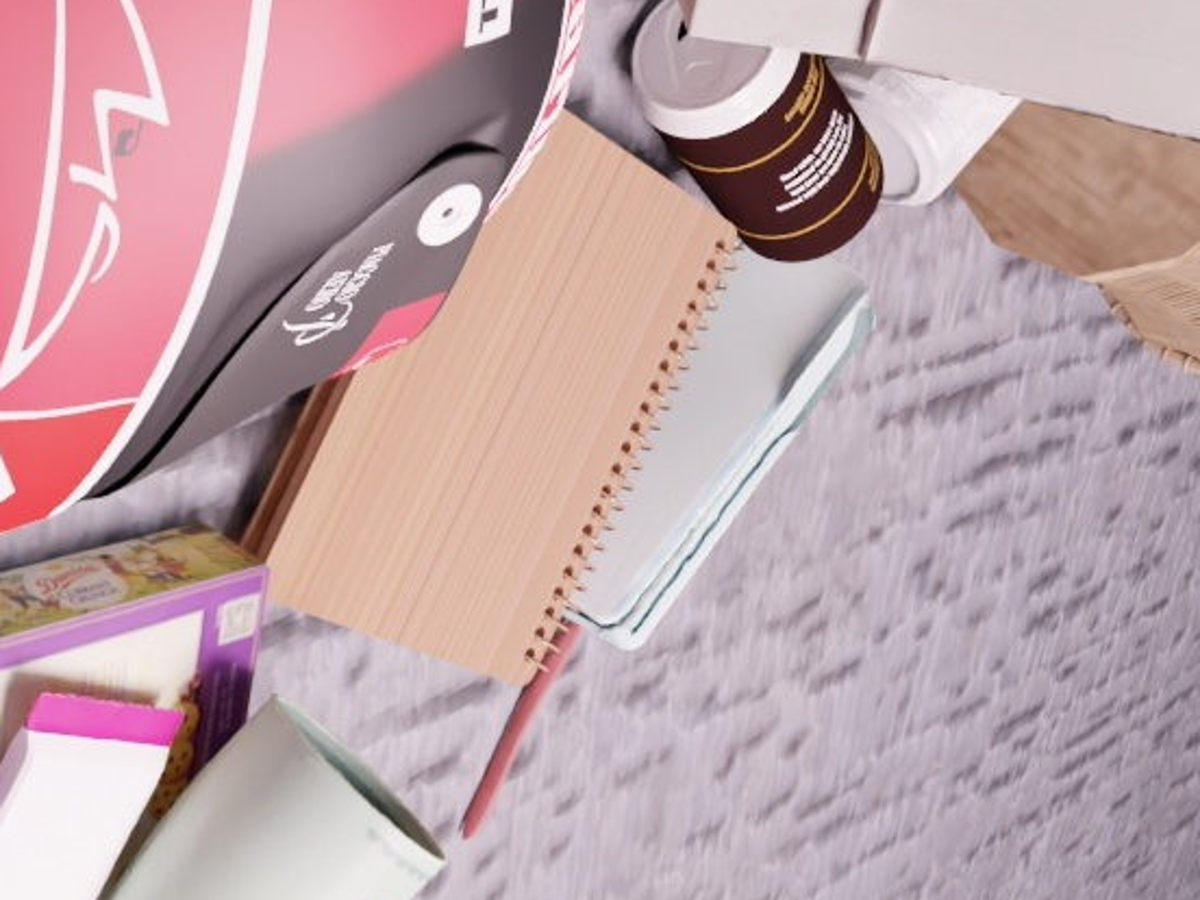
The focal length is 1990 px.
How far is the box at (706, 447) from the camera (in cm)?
88.4
